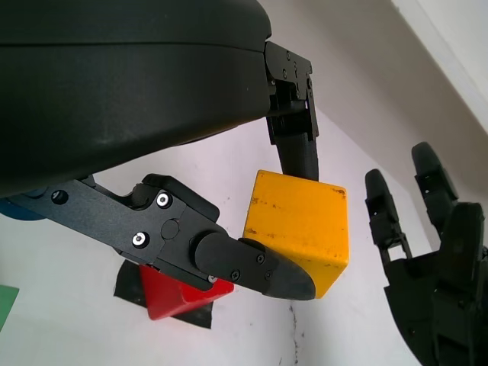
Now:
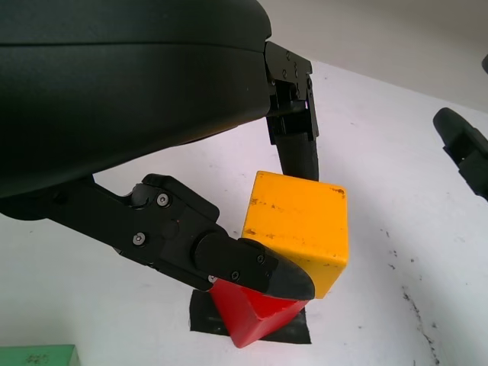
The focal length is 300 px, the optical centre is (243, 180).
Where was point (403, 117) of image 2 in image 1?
[336, 159]
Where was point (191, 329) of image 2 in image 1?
[115, 294]
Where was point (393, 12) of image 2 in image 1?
[360, 71]
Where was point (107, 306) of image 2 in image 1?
[40, 255]
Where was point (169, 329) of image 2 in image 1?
[95, 290]
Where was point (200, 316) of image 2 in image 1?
[125, 285]
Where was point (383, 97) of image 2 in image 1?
[326, 136]
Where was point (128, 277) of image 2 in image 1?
[67, 232]
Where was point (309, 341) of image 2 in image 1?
[209, 327]
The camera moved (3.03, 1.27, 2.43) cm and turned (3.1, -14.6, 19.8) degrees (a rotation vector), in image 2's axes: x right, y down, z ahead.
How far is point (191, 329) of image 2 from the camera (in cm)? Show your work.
Same point in image 1: (115, 294)
Lens distortion: small
Corrected for the turn = (115, 294) rotated by (-3.1, 14.6, -19.8) degrees = (241, 329)
Shift in x = 241 − 191 = 50 px
Pixels from centre = 241 − 243 = -2 px
Depth = (focal length × move right − pixels from centre × move ahead) ÷ shift = (300 × 3.03 − (-2) × 2.43) ÷ 50 = (909 − (-4.86)) ÷ 50 = 913.86 ÷ 50 = 18.3 cm
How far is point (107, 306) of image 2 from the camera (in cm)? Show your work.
Same point in image 1: (40, 255)
Lens distortion: small
Corrected for the turn = (40, 255) rotated by (-3.1, 14.6, -19.8) degrees = (168, 309)
Shift in x = 168 − 107 = 61 px
Pixels from centre = 168 − 243 = -75 px
Depth = (focal length × move right − pixels from centre × move ahead) ÷ shift = (300 × 3.03 − (-75) × 2.43) ÷ 61 = (909 − (-182.25)) ÷ 61 = 1091.25 ÷ 61 = 17.9 cm
